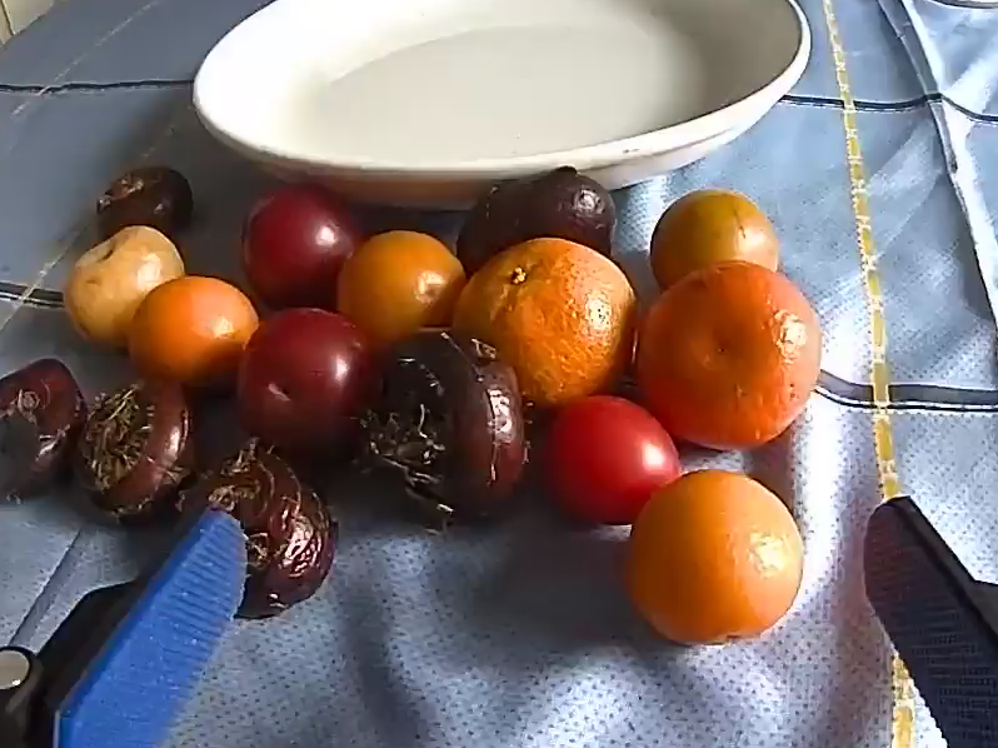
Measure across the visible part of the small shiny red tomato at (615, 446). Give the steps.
Real size ≈ 2.8 cm
Edge pixels: (559, 502), (649, 414)
Apparent size = √((649 - 559)² + (502 - 414)²) = 126 px
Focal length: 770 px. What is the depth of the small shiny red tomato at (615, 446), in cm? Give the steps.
Distance from the camera = focal length · real size / apparent size = 770 · 2.8 / 126 = 17.1 cm
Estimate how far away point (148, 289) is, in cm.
21.6
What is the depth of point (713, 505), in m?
0.143
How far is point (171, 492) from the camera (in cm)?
17.5
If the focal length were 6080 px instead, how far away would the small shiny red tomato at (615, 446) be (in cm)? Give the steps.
Distance from the camera = focal length · real size / apparent size = 6080 · 2.8 / 126 = 135.1 cm
